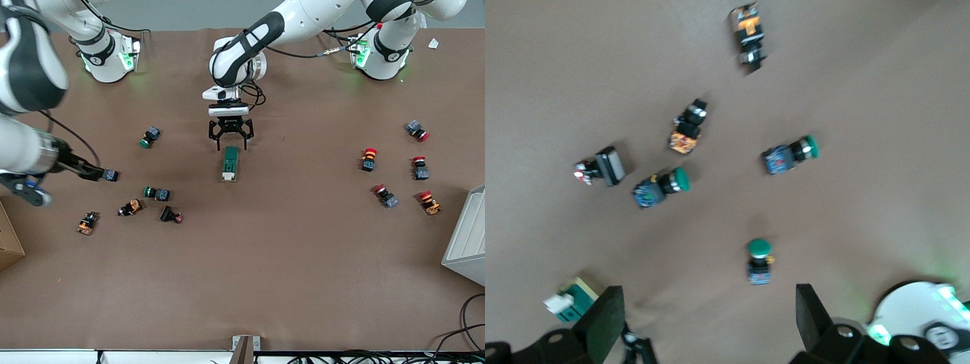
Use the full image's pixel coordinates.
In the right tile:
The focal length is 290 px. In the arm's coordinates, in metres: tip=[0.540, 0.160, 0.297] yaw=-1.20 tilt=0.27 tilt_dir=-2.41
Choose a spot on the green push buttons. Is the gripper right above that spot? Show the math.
Green push buttons: pixel (788, 156)
Going straight down, the gripper lands at: (699, 151)
Offset right in the image ~ 0.129 m
Offset up in the image ~ -0.006 m
Image right, in the arm's axes = (cos(yaw), sin(yaw)) = (cos(-1.20), sin(-1.20)) = (0.362, -0.932)
Image up, in the arm's axes = (-sin(yaw), cos(yaw)) = (0.932, 0.362)
Move = offset right * image right + offset up * image up = 0.129 * (0.362, -0.932) + (-0.006) * (0.932, 0.362) = (0.041, -0.122) m
Target = tip + move = (0.540, 0.160) + (0.041, -0.122) = (0.581, 0.038) m
Distance to move = sqrt(0.041**2 + (-0.122)**2) = 0.129 m
Lined up (within 0.02 m)? 0.129 >= 0.02, so no
